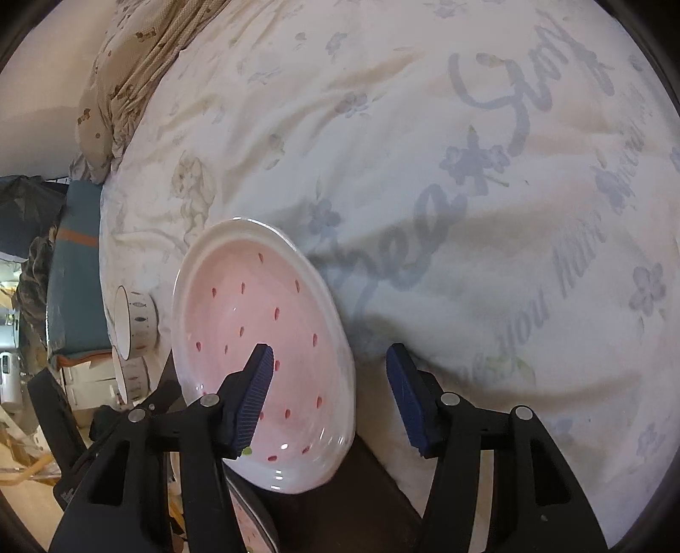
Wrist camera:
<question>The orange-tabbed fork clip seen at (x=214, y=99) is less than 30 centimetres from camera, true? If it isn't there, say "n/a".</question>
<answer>n/a</answer>
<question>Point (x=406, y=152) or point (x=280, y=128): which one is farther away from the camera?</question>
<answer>Point (x=280, y=128)</answer>
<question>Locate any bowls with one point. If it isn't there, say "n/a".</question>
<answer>(x=136, y=319)</answer>
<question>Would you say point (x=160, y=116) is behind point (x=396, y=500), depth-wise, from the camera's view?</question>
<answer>Yes</answer>
